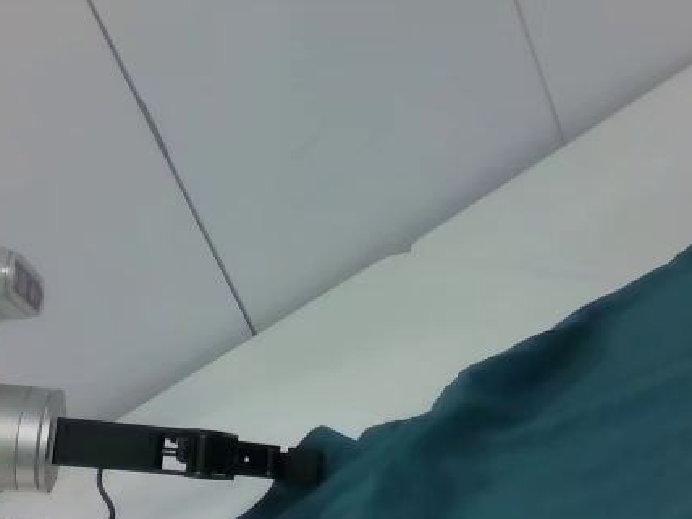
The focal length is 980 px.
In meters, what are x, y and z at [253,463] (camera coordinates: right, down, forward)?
(-0.052, 0.114, 0.539)

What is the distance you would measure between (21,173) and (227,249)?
0.185m

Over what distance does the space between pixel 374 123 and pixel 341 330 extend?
21.7cm

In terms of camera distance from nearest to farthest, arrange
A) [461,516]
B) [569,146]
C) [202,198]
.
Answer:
1. [461,516]
2. [202,198]
3. [569,146]

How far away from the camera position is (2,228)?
779 millimetres

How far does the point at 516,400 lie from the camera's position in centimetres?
54.4

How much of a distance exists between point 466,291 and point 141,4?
34.8 centimetres

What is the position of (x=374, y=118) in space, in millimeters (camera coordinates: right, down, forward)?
(26, -128, 904)

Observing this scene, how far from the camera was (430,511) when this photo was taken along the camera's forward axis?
0.479 metres

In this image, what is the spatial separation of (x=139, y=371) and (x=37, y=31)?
29.2cm

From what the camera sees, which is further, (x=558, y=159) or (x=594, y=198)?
(x=558, y=159)

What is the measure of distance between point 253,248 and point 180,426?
0.190m

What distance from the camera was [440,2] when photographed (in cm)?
91.5

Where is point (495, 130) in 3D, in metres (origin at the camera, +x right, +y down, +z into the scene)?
(0.144, -0.124, 0.964)

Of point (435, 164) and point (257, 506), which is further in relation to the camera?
point (435, 164)

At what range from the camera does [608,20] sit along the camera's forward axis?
1.000m

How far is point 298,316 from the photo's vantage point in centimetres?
86.8

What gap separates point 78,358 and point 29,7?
0.285m

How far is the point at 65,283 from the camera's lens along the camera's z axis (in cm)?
80.7

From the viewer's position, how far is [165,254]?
84.0 centimetres

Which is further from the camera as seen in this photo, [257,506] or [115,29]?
[115,29]

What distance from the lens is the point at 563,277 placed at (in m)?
0.702

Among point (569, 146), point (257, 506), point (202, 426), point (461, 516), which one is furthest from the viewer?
point (569, 146)
